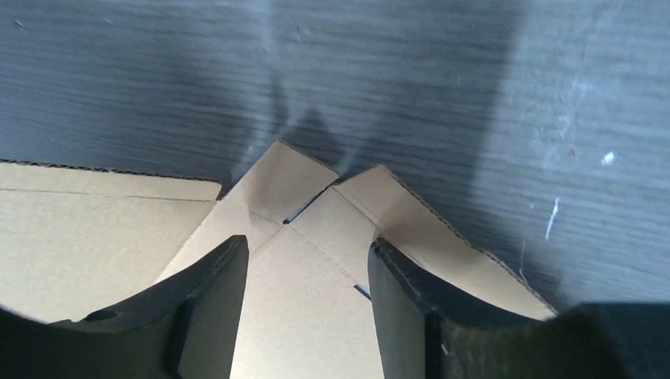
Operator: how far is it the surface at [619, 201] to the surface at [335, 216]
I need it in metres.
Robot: 0.090 metres
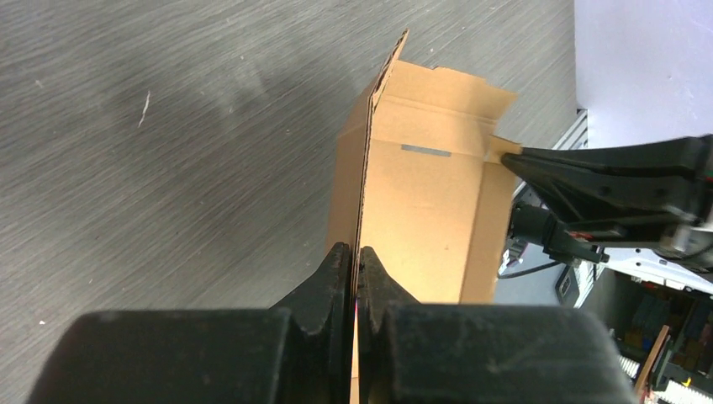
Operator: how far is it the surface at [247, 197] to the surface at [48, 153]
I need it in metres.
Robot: 0.137 metres
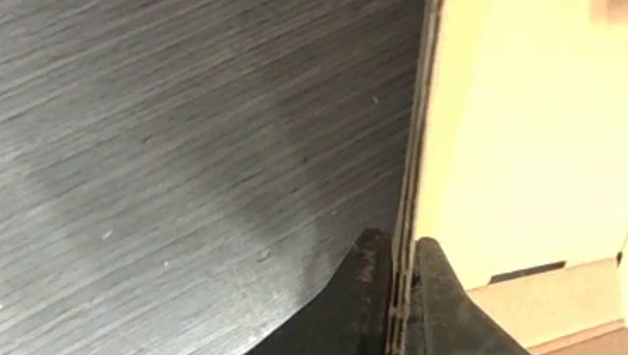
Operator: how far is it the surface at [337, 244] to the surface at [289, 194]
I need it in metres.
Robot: 0.032 metres
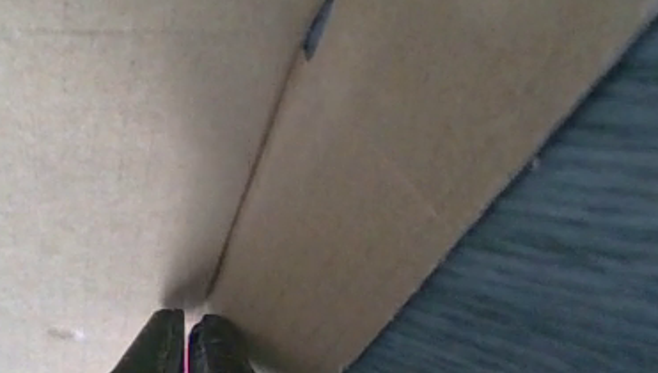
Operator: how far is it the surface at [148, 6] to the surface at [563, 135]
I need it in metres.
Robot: 0.048 metres
